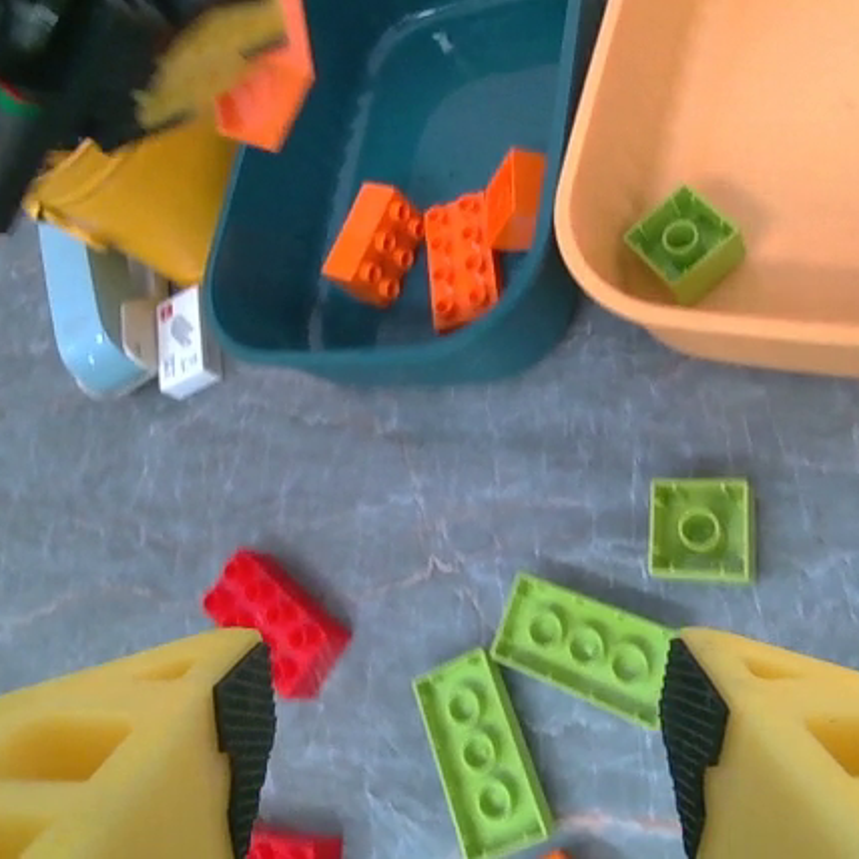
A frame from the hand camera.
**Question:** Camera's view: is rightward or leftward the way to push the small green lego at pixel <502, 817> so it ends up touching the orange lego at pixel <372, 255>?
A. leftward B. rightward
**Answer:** A

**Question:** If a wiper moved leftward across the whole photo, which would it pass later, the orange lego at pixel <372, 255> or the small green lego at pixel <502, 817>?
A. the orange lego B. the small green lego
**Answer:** A

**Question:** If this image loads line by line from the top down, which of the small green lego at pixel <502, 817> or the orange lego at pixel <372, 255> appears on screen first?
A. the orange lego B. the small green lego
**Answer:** A

